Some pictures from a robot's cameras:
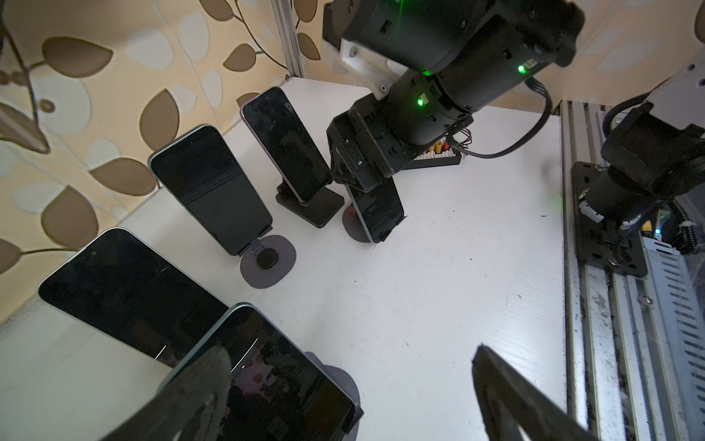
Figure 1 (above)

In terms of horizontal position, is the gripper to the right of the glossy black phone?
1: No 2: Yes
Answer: 2
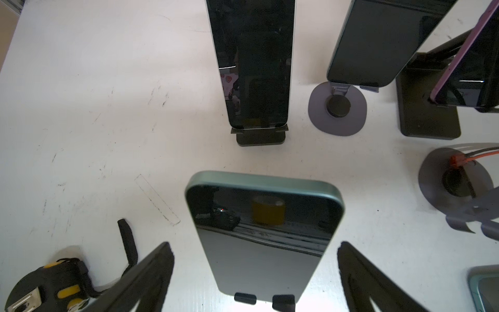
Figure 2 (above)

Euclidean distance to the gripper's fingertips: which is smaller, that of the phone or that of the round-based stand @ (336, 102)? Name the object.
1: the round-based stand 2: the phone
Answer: 2
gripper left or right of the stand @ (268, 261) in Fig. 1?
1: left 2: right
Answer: 2
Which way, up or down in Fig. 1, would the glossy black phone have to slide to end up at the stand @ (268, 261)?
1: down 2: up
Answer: 1
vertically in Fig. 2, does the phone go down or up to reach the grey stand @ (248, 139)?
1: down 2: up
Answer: 1
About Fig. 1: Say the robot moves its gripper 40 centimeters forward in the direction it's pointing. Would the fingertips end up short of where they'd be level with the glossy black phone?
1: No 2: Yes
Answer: 1
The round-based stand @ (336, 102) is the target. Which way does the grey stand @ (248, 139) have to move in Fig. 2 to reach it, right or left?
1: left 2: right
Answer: 2
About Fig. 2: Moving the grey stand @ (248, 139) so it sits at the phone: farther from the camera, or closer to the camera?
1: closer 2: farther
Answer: 1
